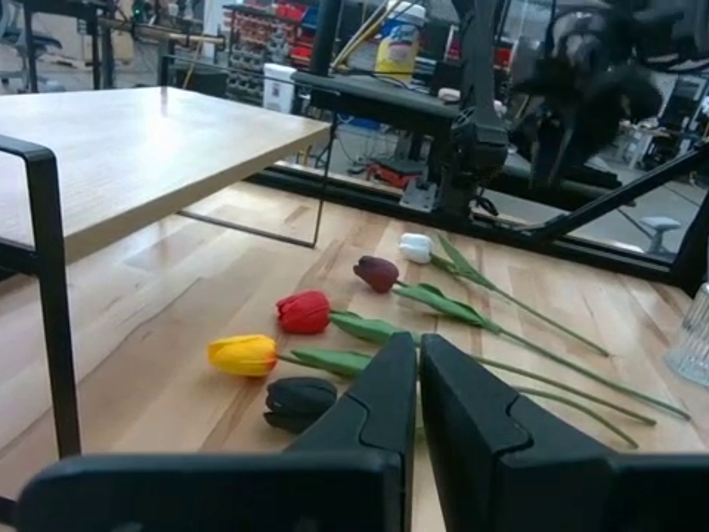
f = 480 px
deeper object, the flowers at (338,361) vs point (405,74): Point (405,74).
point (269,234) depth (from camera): 592 millimeters.
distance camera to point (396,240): 661 millimeters.
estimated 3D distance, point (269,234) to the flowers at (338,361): 271 millimeters.
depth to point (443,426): 80 millimeters.
